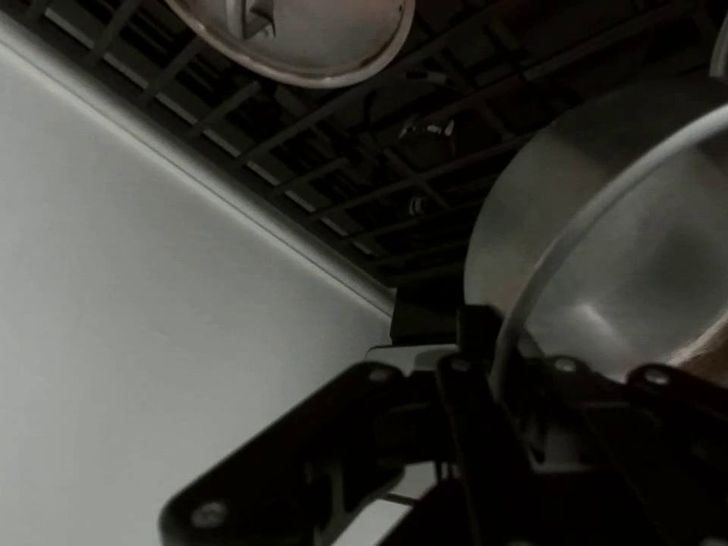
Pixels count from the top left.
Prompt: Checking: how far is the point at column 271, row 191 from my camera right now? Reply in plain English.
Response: The distance between the lens and the point at column 271, row 191 is 0.623 m.

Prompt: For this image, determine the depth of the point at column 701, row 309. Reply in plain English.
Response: The distance from the camera to the point at column 701, row 309 comes out to 0.219 m.

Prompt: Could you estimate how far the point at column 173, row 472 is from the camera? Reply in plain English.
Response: The distance between the lens and the point at column 173, row 472 is 0.595 m.

